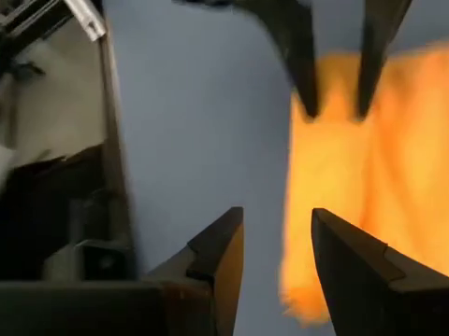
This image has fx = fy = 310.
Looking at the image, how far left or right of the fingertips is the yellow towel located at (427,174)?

9.1 centimeters right

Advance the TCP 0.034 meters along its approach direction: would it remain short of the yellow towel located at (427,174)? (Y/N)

Y

